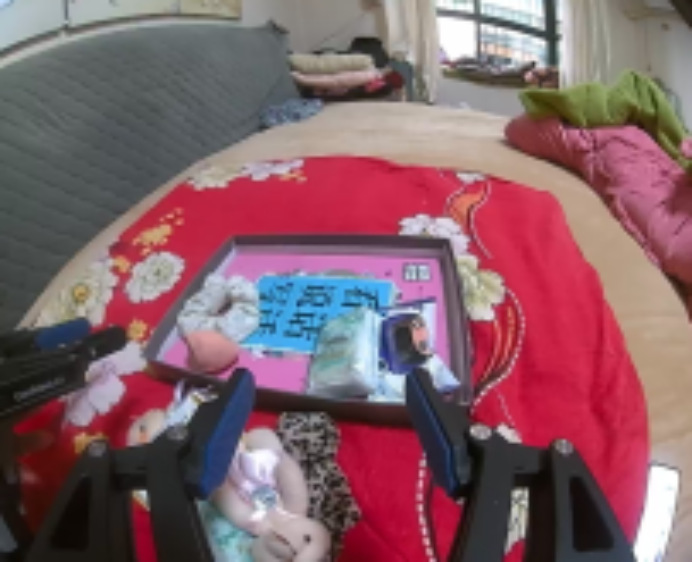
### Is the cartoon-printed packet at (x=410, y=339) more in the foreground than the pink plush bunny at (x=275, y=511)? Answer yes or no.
No.

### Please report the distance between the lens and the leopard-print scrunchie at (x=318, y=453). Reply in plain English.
Its depth is about 17.5 cm.

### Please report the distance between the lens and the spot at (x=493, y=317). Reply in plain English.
Depth: 29.0 cm.

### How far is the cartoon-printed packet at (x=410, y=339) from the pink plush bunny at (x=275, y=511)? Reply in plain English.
16.8 cm or so.

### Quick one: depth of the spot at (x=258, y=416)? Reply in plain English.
I'd say 22.3 cm.

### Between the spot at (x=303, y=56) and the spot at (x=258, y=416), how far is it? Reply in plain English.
The distance is about 193.9 cm.

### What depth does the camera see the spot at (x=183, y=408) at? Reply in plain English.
The depth is 18.4 cm.

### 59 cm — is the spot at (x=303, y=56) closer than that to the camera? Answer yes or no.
No.

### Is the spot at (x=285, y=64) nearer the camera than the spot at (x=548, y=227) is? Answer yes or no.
No.

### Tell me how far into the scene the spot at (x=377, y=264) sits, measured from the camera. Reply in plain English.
It's about 37.3 cm away.

